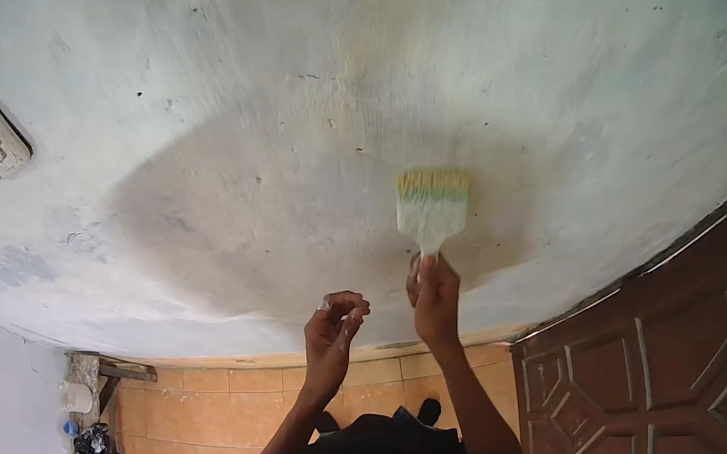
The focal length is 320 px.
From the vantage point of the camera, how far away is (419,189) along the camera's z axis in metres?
0.297

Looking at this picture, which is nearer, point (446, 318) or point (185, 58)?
point (185, 58)

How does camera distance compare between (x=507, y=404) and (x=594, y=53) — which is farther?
(x=507, y=404)

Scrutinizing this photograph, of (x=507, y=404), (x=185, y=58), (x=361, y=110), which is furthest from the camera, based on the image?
(x=507, y=404)

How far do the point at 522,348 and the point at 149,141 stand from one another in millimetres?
1564

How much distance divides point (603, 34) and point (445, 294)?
0.311 metres

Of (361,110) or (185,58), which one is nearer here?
(185,58)

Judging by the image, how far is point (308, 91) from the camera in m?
0.200

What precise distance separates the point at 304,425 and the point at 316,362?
9.8 centimetres

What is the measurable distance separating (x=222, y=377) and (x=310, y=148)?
1599 millimetres

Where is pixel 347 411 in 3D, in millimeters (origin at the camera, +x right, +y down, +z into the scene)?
(-75, 881, 1358)

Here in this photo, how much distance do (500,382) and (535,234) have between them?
4.121 ft

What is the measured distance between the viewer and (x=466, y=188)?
0.987 ft

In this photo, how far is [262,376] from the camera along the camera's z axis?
144.6 centimetres

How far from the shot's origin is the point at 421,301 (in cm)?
35.9

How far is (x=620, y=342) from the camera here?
0.662 metres

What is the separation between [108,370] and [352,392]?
1.222 meters

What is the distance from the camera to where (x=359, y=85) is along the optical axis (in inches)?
7.98

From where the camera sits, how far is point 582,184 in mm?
320

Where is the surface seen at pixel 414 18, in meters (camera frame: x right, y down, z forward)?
(0.029, -0.124, 0.159)

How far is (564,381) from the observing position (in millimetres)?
943

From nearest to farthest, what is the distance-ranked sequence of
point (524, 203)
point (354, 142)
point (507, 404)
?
point (354, 142) < point (524, 203) < point (507, 404)

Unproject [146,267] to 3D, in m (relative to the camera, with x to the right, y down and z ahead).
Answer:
(-0.315, 0.050, 0.389)
